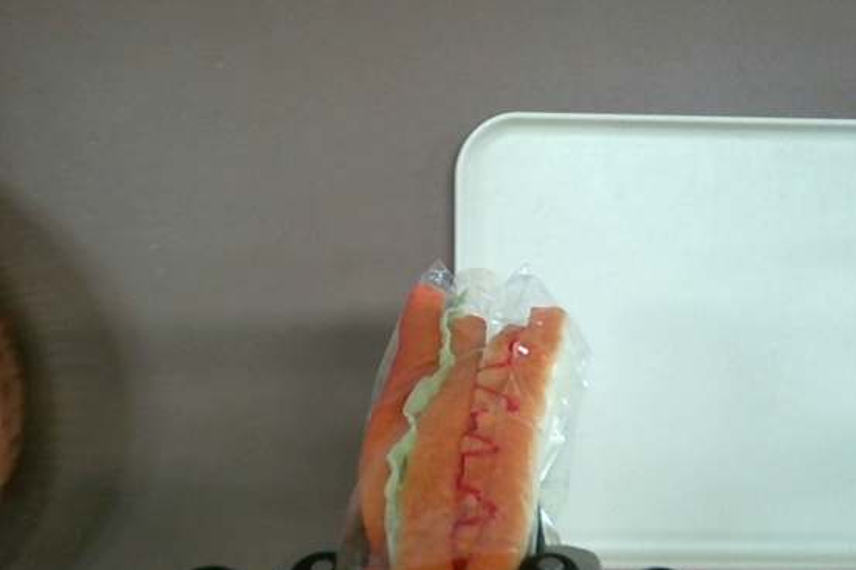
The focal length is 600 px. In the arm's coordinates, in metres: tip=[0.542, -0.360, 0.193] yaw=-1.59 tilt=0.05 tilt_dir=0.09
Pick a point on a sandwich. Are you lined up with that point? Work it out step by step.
Sandwich: at (458, 474)
Going straight down, the gripper lands at: (454, 517)
Error right in the picture ~ 0.003 m
Error up in the picture ~ 0.026 m
Picture right, in the arm's axes = (cos(yaw), sin(yaw)) = (cos(-1.59), sin(-1.59)) = (-0.019, -1.000)
Picture up, in the arm's axes = (-sin(yaw), cos(yaw)) = (1.000, -0.019)
Move = error right * picture right + error up * picture up = 0.003 * (-0.019, -1.000) + 0.026 * (1.000, -0.019) = (0.026, -0.003) m
Goal = tip + move = (0.542, -0.360) + (0.026, -0.003) = (0.568, -0.363) m
Distance to move = sqrt(0.026**2 + (-0.003)**2) = 0.026 m
Lined up (within 0.02 m)? 0.026 >= 0.02, so no
